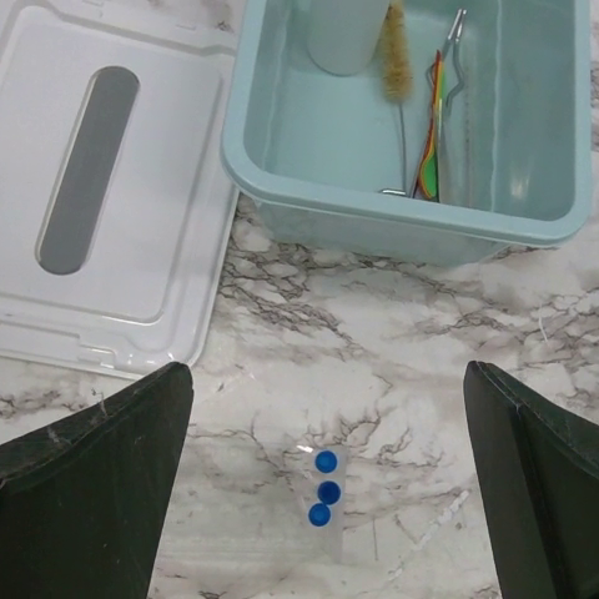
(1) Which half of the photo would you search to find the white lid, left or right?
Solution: left
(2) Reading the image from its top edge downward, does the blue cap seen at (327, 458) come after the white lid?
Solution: yes
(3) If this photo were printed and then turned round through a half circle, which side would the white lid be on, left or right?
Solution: right
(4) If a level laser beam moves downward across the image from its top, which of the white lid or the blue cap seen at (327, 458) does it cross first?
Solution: the white lid
